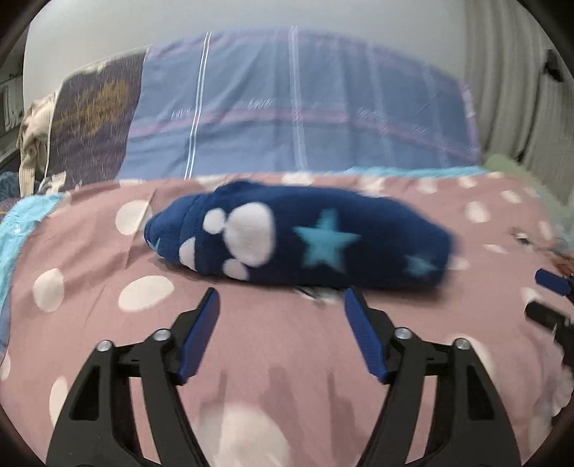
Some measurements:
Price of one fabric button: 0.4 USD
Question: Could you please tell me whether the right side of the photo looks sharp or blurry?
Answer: Blurry

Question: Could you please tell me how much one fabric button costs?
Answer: One fabric button costs 0.4 USD.

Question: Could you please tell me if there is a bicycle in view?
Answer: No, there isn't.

Question: Which lies at the greater depth: the dotted bedspread at (251,359) or the point at (196,173)?
Answer: The point at (196,173).

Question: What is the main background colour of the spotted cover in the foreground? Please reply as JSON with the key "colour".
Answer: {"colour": "pink"}

